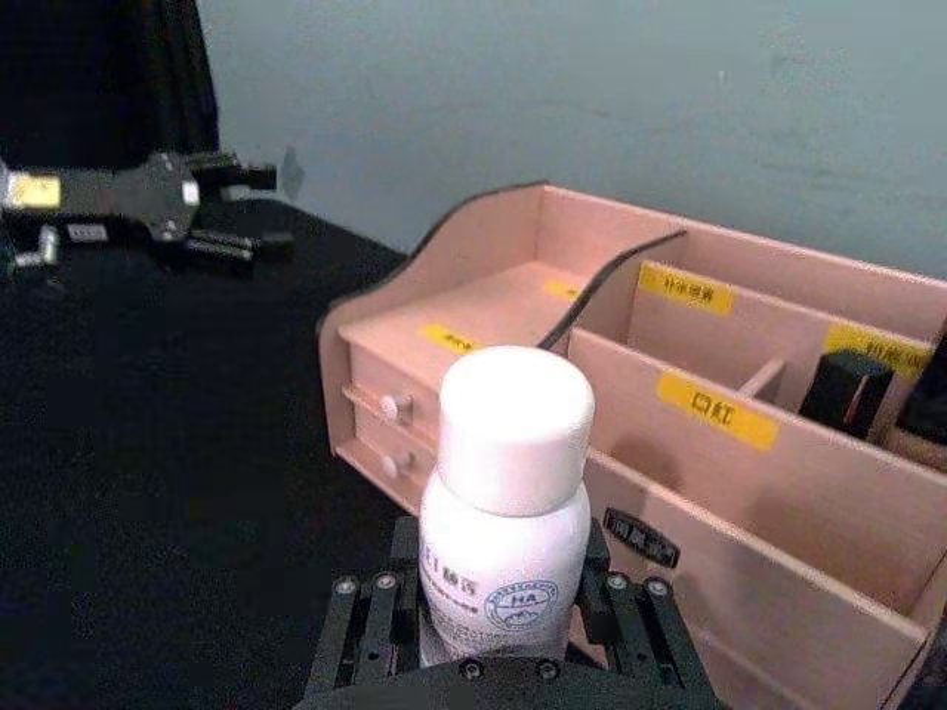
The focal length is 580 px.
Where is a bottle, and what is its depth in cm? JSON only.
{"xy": [505, 503], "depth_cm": 11.8}
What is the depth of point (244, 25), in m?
0.773
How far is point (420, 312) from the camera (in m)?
0.336
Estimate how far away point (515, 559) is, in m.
0.122
